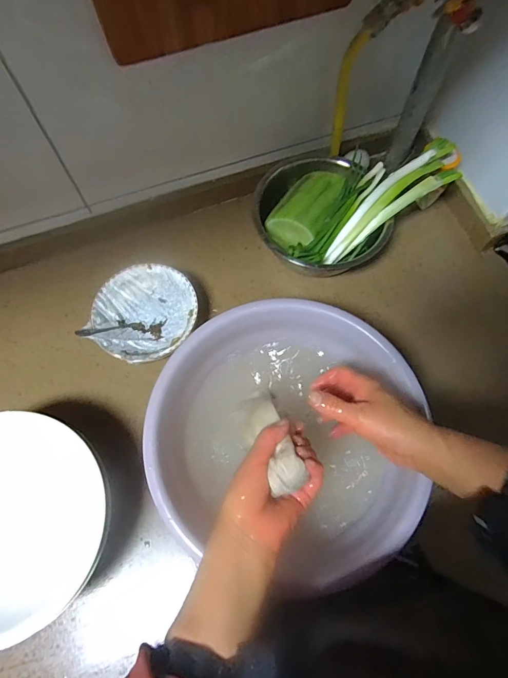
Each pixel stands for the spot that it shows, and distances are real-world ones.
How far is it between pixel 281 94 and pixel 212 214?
8.47 inches

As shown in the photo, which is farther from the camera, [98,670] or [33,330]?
[33,330]

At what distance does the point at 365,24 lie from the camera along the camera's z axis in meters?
0.46

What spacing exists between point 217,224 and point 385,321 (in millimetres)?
319

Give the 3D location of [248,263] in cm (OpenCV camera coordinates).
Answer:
(-1.0, -12.2, 62.2)

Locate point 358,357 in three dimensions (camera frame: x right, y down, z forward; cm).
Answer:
(13.1, 2.3, 48.2)

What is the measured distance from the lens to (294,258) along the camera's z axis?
0.54 m

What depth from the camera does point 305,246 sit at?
1.879 feet

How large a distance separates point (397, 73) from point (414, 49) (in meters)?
0.04

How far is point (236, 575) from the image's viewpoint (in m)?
0.30

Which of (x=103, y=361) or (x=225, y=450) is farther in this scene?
(x=103, y=361)

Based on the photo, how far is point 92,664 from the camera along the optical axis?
0.44 metres

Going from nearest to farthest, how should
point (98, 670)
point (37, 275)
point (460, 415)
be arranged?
point (98, 670) < point (460, 415) < point (37, 275)

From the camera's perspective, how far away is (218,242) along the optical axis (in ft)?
2.09

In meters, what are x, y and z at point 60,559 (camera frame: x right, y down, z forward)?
(-0.227, 0.259, 0.450)

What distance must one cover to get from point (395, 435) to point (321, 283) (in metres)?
0.32

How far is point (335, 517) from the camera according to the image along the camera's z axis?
464mm

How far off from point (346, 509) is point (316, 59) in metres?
0.62

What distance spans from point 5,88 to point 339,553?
2.897 feet

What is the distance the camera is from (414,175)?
1.777ft

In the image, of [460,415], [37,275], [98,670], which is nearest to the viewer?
[98,670]

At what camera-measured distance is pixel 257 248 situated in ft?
2.06

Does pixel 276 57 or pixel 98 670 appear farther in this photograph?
pixel 276 57
